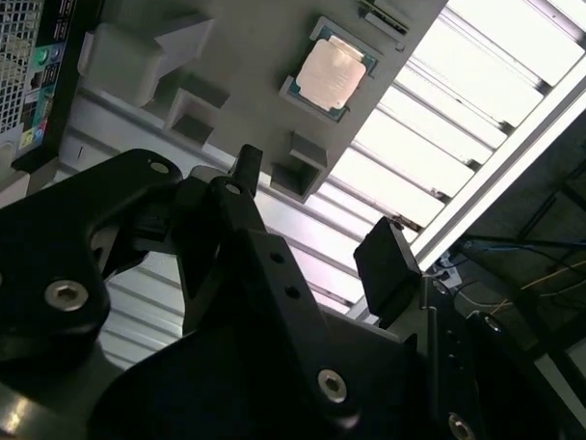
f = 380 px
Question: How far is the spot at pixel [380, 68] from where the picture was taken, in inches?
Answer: 11.4 inches

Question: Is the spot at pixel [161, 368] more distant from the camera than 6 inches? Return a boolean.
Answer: False

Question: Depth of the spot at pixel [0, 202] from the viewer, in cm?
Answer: 27.4 centimeters

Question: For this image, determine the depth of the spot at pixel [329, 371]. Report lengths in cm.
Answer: 6.4 centimeters

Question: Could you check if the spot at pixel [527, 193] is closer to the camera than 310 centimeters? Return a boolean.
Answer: True

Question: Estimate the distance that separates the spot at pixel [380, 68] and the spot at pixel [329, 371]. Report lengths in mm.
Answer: 274 millimeters

